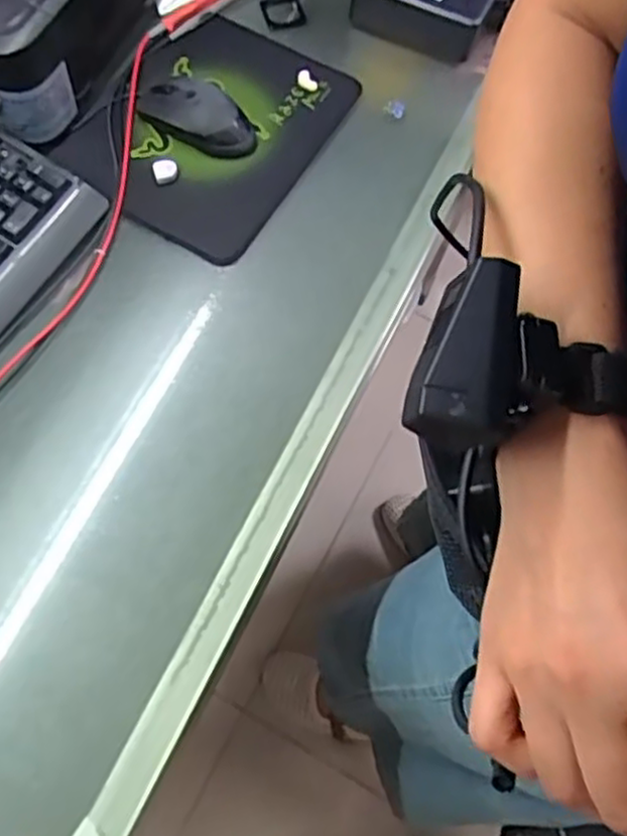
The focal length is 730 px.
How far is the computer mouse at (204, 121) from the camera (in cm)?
67.4
